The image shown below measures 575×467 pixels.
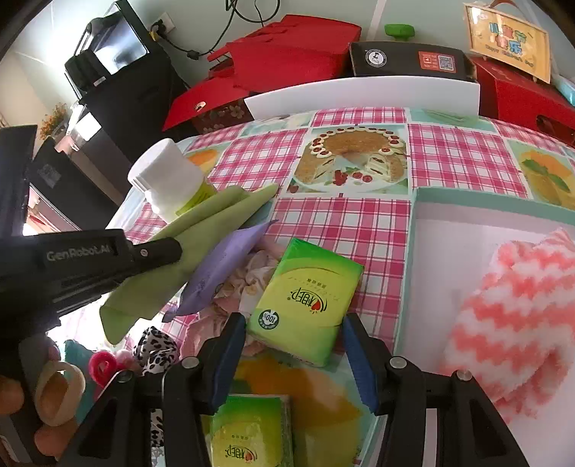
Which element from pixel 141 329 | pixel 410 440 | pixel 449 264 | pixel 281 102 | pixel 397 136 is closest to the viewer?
pixel 410 440

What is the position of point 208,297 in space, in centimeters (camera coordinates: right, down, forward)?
(-5.1, 4.0, 14.0)

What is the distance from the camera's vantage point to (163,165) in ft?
0.524

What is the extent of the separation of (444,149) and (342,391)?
0.766ft

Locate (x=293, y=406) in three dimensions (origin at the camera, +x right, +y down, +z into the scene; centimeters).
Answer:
(0.3, 10.1, 11.0)

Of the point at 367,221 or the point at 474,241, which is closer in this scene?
the point at 474,241

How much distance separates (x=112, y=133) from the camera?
0.460 m

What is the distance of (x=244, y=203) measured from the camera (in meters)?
0.194

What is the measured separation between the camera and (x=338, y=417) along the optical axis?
98mm

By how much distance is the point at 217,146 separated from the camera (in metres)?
0.347

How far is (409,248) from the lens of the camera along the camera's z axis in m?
0.116

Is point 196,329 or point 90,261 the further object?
point 196,329

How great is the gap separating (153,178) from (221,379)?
0.155 m

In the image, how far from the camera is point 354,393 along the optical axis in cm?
10.4

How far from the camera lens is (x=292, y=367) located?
126mm

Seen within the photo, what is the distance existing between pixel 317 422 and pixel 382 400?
0.070m

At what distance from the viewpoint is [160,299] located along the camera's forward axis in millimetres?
145

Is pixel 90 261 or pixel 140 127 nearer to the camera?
pixel 90 261

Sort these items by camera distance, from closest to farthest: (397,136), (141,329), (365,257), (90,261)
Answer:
(90,261) < (365,257) < (141,329) < (397,136)

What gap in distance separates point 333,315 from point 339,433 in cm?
7.1

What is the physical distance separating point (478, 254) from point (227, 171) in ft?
0.934

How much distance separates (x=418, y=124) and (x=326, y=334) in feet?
0.810

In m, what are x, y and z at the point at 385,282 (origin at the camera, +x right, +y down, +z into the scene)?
(0.063, 0.031, 0.139)
